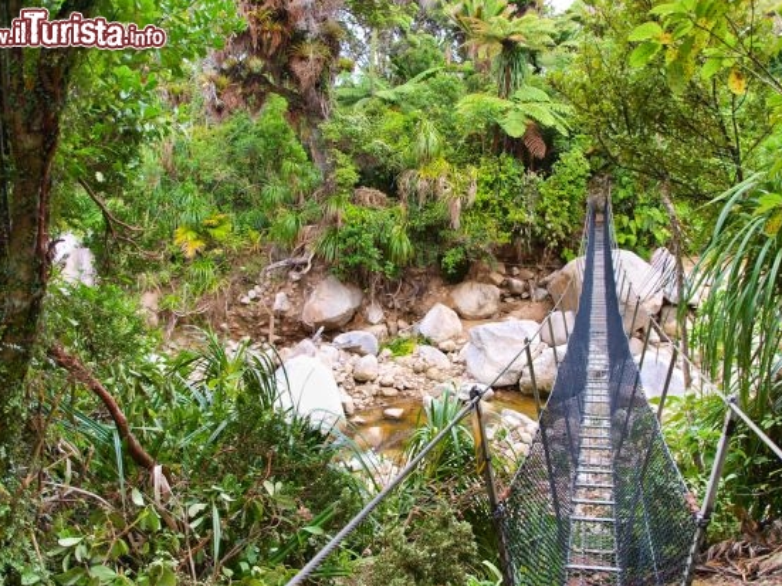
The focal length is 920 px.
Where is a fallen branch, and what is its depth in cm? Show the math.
Position in the image: (107, 402)
Endpoints: (56, 344), (152, 470)
Size in the image = √((152 - 56)² + (470 - 344)²) = 158 px
True size ≈ 78.9 cm
Depth = focal length · true size / size in the image = 920 · 78.9 / 158 = 459.4 cm
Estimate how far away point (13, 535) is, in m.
3.974
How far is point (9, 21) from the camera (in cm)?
391.9
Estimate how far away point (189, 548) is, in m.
4.825
